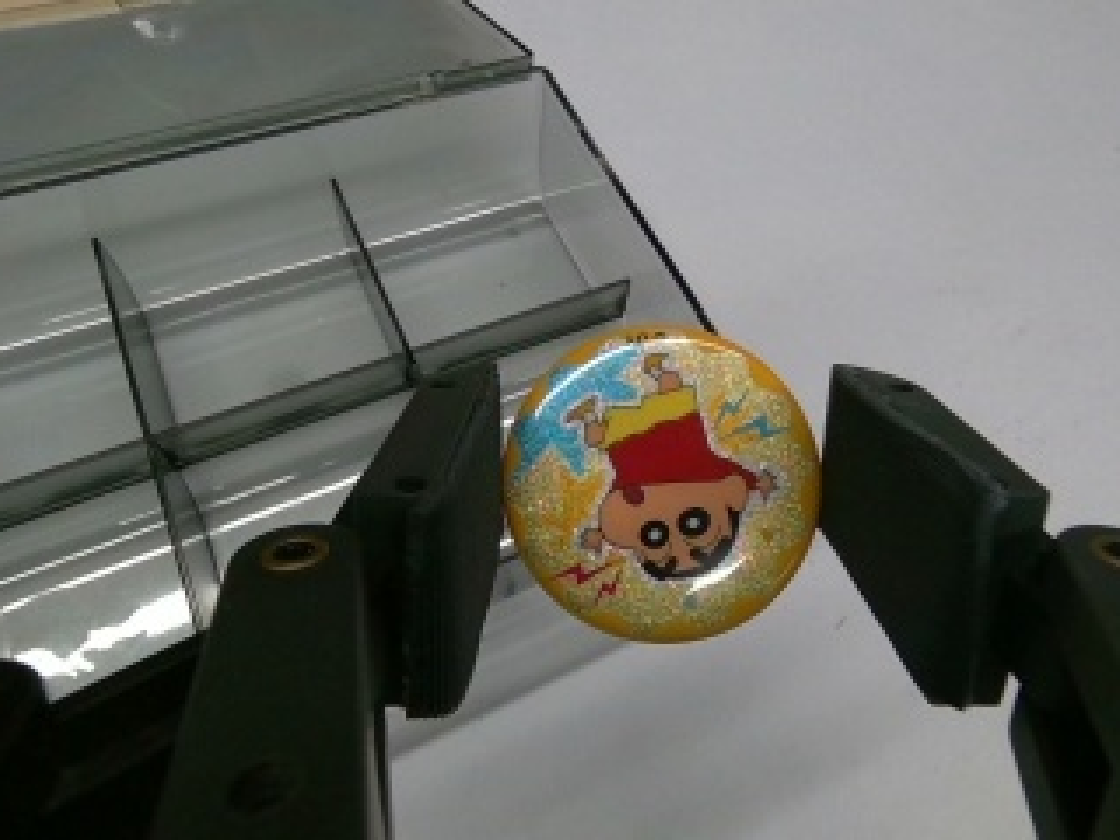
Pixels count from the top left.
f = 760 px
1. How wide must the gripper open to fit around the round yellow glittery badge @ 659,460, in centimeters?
4.1
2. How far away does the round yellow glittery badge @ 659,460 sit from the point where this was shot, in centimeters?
9.7
